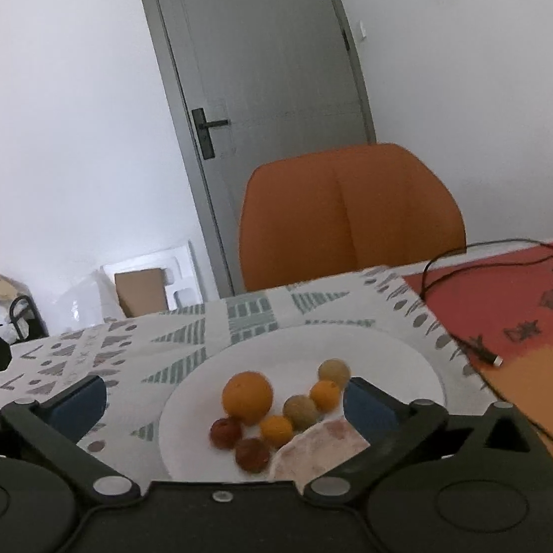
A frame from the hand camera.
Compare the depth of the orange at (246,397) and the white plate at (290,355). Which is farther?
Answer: the white plate
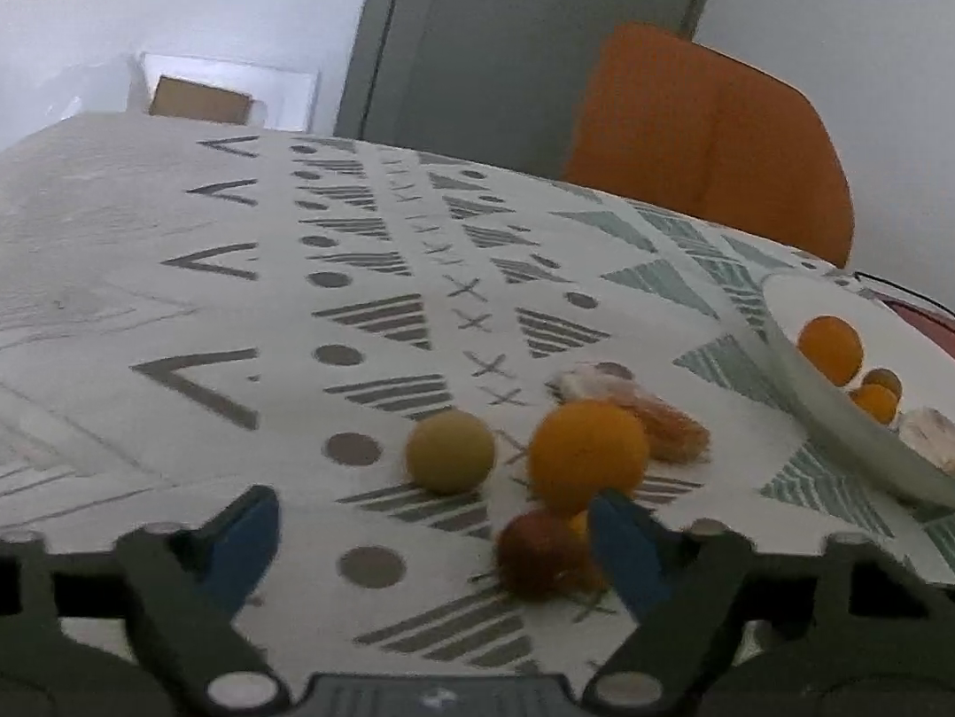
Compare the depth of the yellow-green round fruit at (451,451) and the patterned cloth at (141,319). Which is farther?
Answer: the patterned cloth
